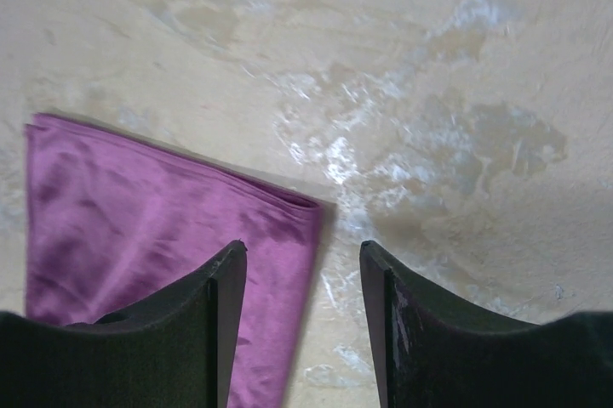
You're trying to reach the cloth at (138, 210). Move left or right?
Should be left.

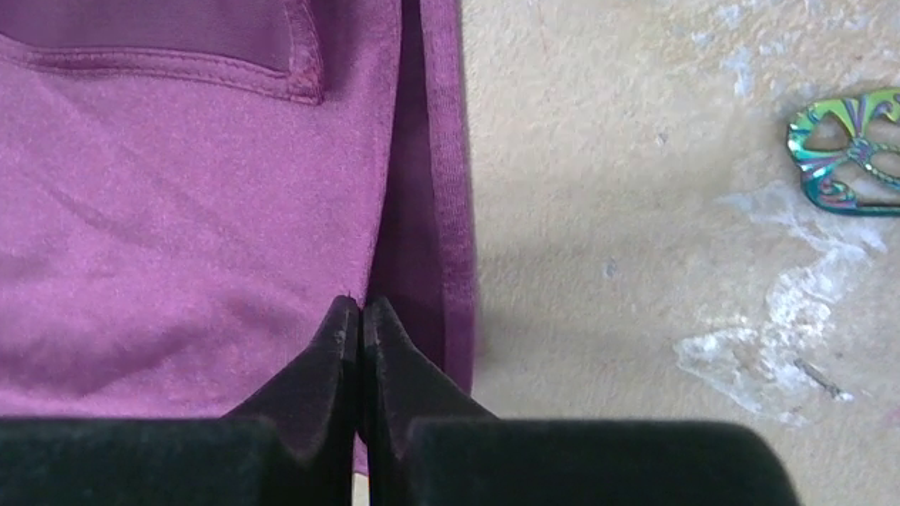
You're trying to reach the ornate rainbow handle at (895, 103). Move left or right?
Should be right.

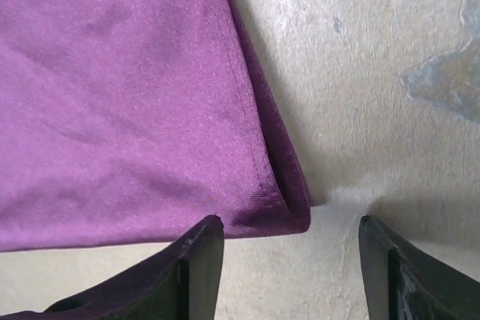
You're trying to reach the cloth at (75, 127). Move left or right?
Should be left.

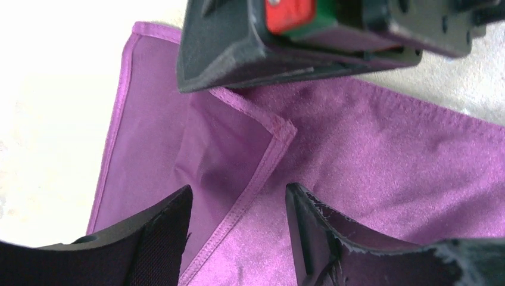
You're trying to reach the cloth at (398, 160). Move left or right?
Should be right.

